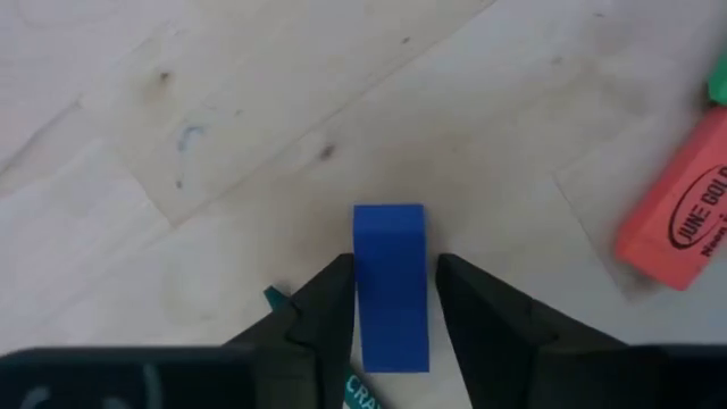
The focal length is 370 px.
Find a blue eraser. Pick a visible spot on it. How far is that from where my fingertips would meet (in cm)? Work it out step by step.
Where the fingertips would meet: pixel (400, 272), depth: about 11.0 cm
Blue eraser: pixel (390, 231), depth: about 9.0 cm
Ahead = object depth - fingertip depth = 9.0 - 11.0 = -2.0 cm
Right of the fingertips: about -0.4 cm
Down from the fingertips: about -1.3 cm
Distance = sqrt(ahead^2 + right^2 + down^2) = sqrt((-2.0)^2 + (-0.4)^2 + (-1.3)^2) = 2.4 cm
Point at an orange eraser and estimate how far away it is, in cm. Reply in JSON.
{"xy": [673, 231], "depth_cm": 8.8}
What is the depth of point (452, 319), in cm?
9.5
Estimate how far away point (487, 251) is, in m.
0.095
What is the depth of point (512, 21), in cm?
8.3
